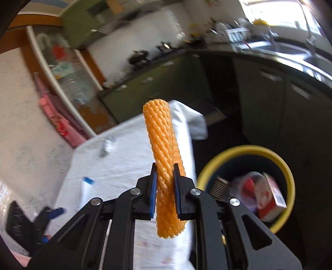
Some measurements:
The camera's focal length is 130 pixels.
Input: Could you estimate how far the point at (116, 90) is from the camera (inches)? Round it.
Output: 58
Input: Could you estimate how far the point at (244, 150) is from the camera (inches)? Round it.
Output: 11
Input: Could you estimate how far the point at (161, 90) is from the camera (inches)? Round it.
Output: 61
